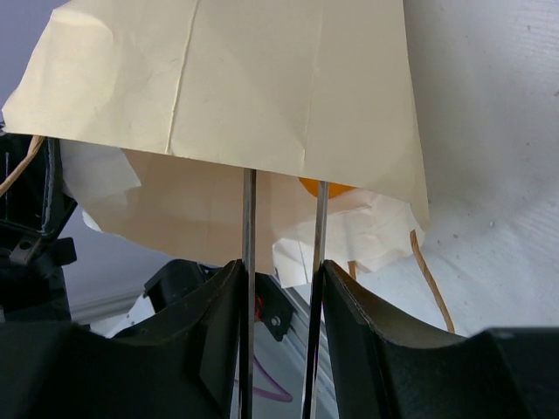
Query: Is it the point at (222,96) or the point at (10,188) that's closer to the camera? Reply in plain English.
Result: Checking the point at (222,96) against the point at (10,188), the one with less depth is the point at (222,96).
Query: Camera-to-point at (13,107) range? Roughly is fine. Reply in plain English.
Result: From the look of it, the point at (13,107) is 15 centimeters from the camera.
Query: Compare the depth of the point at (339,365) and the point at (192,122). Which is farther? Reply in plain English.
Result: Between the point at (339,365) and the point at (192,122), the one lying at greater depth is the point at (192,122).
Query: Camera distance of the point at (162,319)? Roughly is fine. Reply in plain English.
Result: The point at (162,319) appears at a camera distance of 8 centimeters.
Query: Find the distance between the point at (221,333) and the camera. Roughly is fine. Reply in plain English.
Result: The point at (221,333) is at a depth of 9 centimeters.
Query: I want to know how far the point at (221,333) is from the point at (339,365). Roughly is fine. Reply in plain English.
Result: The estimated distance from the point at (339,365) to the point at (221,333) is 4 centimeters.
